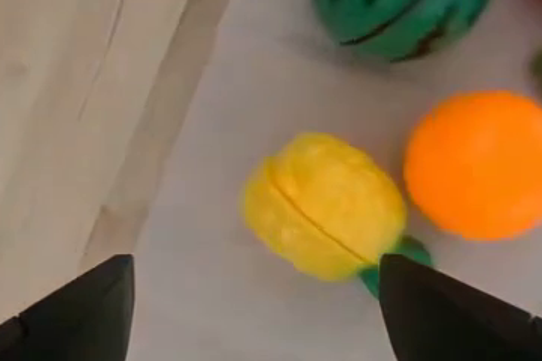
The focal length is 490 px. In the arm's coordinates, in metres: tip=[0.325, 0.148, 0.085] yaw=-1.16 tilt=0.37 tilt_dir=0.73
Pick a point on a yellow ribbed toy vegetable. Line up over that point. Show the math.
Yellow ribbed toy vegetable: pixel (322, 206)
Spot straight below the gripper: (269, 242)
Error right in the image ≈ 0.018 m
Error up in the image ≈ 0.013 m
Image right, in the arm's axes = (cos(yaw), sin(yaw)) = (cos(-1.16), sin(-1.16)) = (0.399, -0.917)
Image up, in the arm's axes = (-sin(yaw), cos(yaw)) = (0.917, 0.399)
Move = error right × image right + error up × image up = 0.018 × (0.399, -0.917) + 0.013 × (0.917, 0.399) = (0.019, -0.011) m
Goal = tip + move = (0.325, 0.148) + (0.019, -0.011) = (0.344, 0.137) m
Distance to move = √(0.019² + (-0.011)²) = 0.022 m
Lined up before moving (within 0.02 m)? 0.022 ≥ 0.02, so no
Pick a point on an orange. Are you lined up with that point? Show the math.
Orange: pixel (490, 148)
Spot straight below the gripper: (269, 242)
Error right in the image ≈ 0.071 m
Error up in the image ≈ 0.032 m
Image right, in the arm's axes = (cos(yaw), sin(yaw)) = (cos(-1.16), sin(-1.16)) = (0.399, -0.917)
Image up, in the arm's axes = (-sin(yaw), cos(yaw)) = (0.917, 0.399)
Move = error right × image right + error up × image up = 0.071 × (0.399, -0.917) + 0.032 × (0.917, 0.399) = (0.058, -0.052) m
Goal = tip + move = (0.325, 0.148) + (0.058, -0.052) = (0.383, 0.096) m
Distance to move = √(0.058² + (-0.052)²) = 0.078 m
Lined up (within 0.02 m)? 0.078 ≥ 0.02, so no
